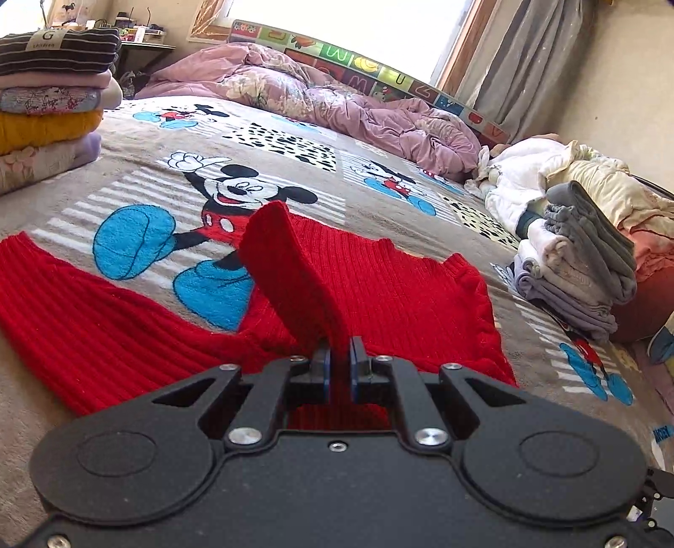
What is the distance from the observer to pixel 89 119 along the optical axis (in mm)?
270

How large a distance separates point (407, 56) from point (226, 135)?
4.710 ft

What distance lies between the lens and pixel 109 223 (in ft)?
0.794

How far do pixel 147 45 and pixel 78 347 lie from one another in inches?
68.95

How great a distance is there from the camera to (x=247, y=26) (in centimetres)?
125.7

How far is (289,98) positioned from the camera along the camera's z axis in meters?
1.202

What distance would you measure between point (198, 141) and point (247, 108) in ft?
2.149

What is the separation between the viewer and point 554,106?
4.846 ft

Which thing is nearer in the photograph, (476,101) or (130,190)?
(130,190)

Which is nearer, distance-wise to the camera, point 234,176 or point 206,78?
point 234,176

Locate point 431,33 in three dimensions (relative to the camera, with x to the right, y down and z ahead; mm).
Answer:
(558, -1427, 1416)

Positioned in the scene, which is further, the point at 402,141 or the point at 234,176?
the point at 402,141

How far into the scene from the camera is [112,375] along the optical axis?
131mm

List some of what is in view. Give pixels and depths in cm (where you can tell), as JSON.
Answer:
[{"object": "red sweater", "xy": [379, 286], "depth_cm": 31.5}, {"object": "bed", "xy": [379, 202]}]

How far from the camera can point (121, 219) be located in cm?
25.4

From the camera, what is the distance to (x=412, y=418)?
0.219 feet

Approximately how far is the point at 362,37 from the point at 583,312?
5.656 feet

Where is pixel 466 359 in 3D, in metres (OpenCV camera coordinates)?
(0.107, 0.074, 0.241)
